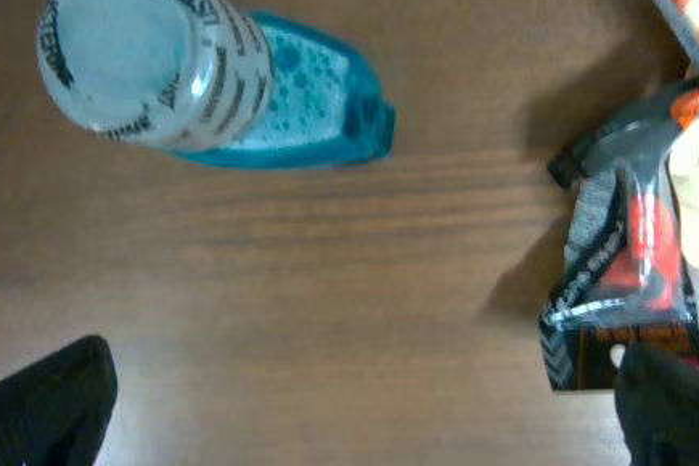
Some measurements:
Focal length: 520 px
Robot: what's my move to the Listerine container at pixel [195, 79] in my own frame, on all axes? I need it in centimeters.

2.6 centimeters to the left, 5.1 centimeters up and 0.8 centimeters forward.

